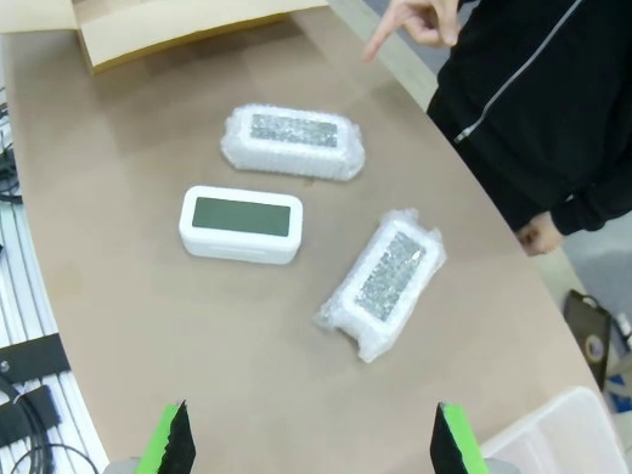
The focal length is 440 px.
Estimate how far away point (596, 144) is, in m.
0.502
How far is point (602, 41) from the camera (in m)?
0.402
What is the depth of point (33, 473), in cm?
51.6
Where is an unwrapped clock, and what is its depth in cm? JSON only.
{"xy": [242, 225], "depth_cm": 48.2}
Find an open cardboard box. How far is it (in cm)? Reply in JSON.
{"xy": [165, 18], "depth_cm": 50.5}
